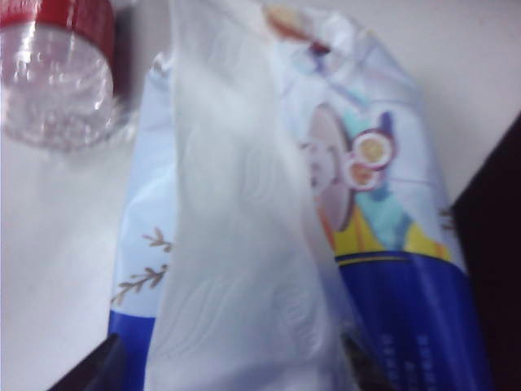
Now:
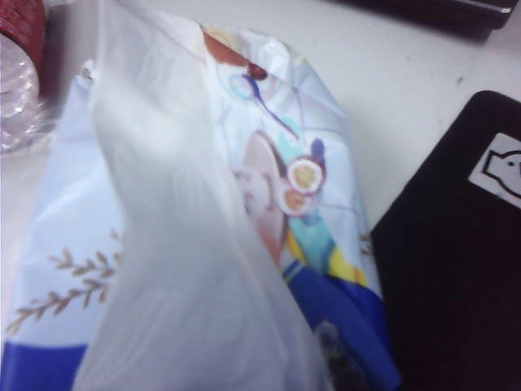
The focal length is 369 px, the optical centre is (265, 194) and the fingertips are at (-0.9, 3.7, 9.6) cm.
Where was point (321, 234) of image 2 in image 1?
[394, 208]
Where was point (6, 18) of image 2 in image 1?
[82, 20]
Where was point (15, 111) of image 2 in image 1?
[95, 106]
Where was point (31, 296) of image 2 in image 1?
[130, 271]
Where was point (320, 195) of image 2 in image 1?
[391, 169]
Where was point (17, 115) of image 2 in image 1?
[96, 110]
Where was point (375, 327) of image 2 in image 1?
[460, 301]
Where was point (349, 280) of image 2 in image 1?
[430, 255]
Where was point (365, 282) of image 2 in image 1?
[448, 257]
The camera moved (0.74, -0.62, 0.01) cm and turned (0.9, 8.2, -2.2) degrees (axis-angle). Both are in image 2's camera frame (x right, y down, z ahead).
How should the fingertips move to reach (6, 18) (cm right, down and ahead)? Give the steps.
Match in image 1: (82, 20)
Lens distortion: small, but the parallax is too slight for a reliable depth
Depth by eye ≈ 18.9 cm
Right of the camera = (x - centre x) * depth / focal length = (6 - 265) * 18.9 / 369 = -13.3 cm
Down from the camera = (y - centre y) * depth / focal length = (18 - 194) * 18.9 / 369 = -9.0 cm
Offset = (right, down, depth) - fingertips = (-13.3, -9.0, 18.9) - (-0.9, 3.7, 9.6) = (-12.4, -12.7, 9.3) cm
Between the fingers? no
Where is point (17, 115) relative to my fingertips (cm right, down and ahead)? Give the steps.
Match in image 1: (96, 110)
Lens distortion: small
With the camera's turn undone = (96, 110) rotated by (-0.9, -8.2, 2.2) degrees = (32, 102)
Parallax in x = 32 - 17 = 15 px
Pixels from centre = 32 - 265 = -233 px
Depth = (focal length * move right - pixels from centre * move ahead) / parallax = (369 * 0.74 - (-233) * 0.01) / 15 = (273.06 - (-2.33)) / 15 = 275.39 / 15 = 18.4 cm
Right of the camera = (x - centre x) * depth / focal length = (17 - 265) * 18.4 / 369 = -12.4 cm
Down from the camera = (y - centre y) * depth / focal length = (115 - 194) * 18.4 / 369 = -3.9 cm
Offset = (right, down, depth) - fingertips = (-12.4, -3.9, 18.4) - (-0.9, 3.7, 9.6) = (-11.5, -7.6, 8.8) cm
Between the fingers? no
